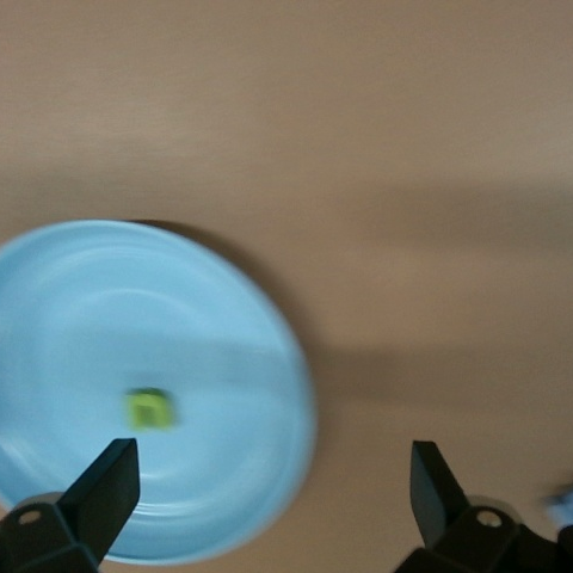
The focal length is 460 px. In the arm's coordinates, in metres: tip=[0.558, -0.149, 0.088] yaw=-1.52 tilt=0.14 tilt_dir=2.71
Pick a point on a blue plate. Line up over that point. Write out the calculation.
Blue plate: at (49, 336)
Where the gripper would land: (291, 387)
Error right in the picture ≈ -0.140 m
Error up in the picture ≈ 0.018 m
Picture right, in the arm's axes = (cos(yaw), sin(yaw)) = (cos(-1.52), sin(-1.52)) = (0.051, -0.999)
Picture up, in the arm's axes = (-sin(yaw), cos(yaw)) = (0.999, 0.051)
Move = error right × picture right + error up × picture up = -0.140 × (0.051, -0.999) + 0.018 × (0.999, 0.051) = (0.011, 0.141) m
Target = tip + move = (0.558, -0.149) + (0.011, 0.141) = (0.569, -0.008) m
Length of the move = √(0.011² + 0.141²) = 0.141 m
Already lined up (within 0.02 m)? 0.141 ≥ 0.02, so no
